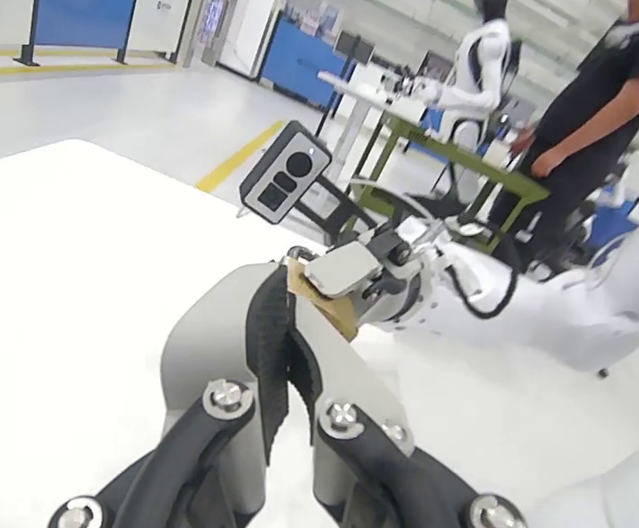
The extra depth of pixel [524, 475] over pixel [134, 239] is three feet.
distance from pixel [250, 39] to pixel [22, 425] is roughly seventeen feet
The picture puts pixel [250, 39] at a depth of sixteen feet.
Between pixel [26, 44] and pixel [22, 425], the more distant from the lens is pixel [26, 44].
